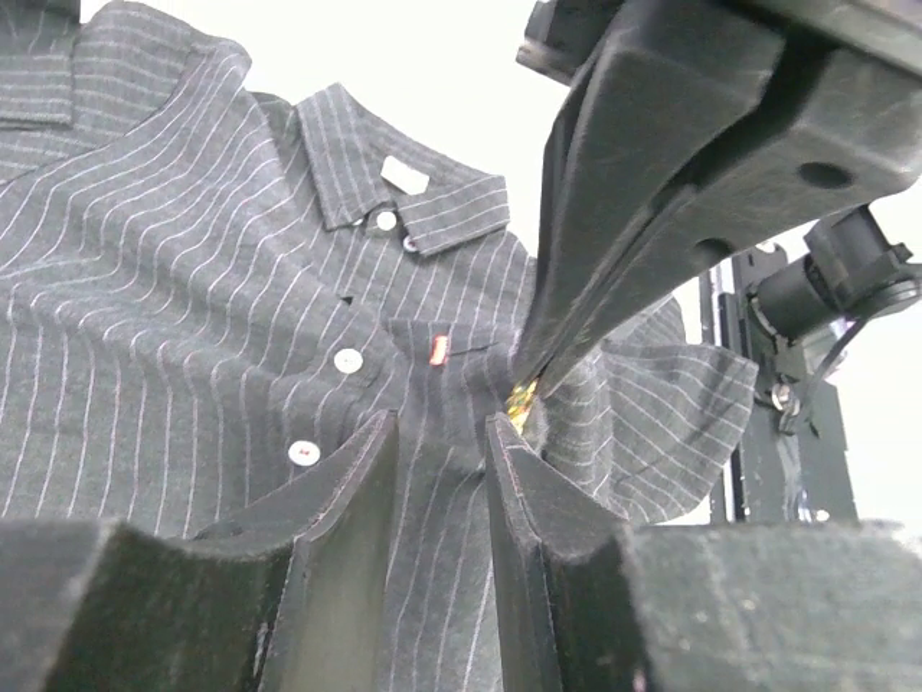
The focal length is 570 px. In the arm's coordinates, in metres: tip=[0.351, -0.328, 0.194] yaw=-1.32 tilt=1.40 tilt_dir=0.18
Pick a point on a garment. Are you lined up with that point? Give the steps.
Garment: at (219, 306)
Where the gripper would land if it went straight down: (333, 533)
Gap right in the image ≈ -0.071 m
Gap up in the image ≈ 0.101 m
Image right, in the arm's axes = (cos(yaw), sin(yaw)) = (cos(-1.32), sin(-1.32)) = (0.248, -0.969)
Image up, in the arm's axes = (-sin(yaw), cos(yaw)) = (0.969, 0.248)
Move = gap right × image right + gap up × image up = -0.071 × (0.248, -0.969) + 0.101 × (0.969, 0.248) = (0.080, 0.094) m
New position = tip + move = (0.351, -0.328) + (0.080, 0.094) = (0.431, -0.234) m
Length of the move = √(0.080² + 0.094²) = 0.123 m
Lined up (within 0.02 m)? 0.123 ≥ 0.02, so no
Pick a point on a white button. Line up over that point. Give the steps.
White button: at (347, 361)
Where the gripper would land if it went straight down: (333, 533)
Gap right in the image ≈ -0.008 m, ignoring height (the point only appears right of the landing spot because of the viewpoint)
Gap up in the image ≈ 0.075 m
Image right, in the arm's axes = (cos(yaw), sin(yaw)) = (cos(-1.32), sin(-1.32)) = (0.248, -0.969)
Image up, in the arm's axes = (-sin(yaw), cos(yaw)) = (0.969, 0.248)
Move = gap right × image right + gap up × image up = -0.008 × (0.248, -0.969) + 0.075 × (0.969, 0.248) = (0.071, 0.026) m
New position = tip + move = (0.351, -0.328) + (0.071, 0.026) = (0.422, -0.302) m
Length of the move = √(0.071² + 0.026²) = 0.076 m
Lined up to begin with (within 0.02 m)? 0.076 ≥ 0.02, so no
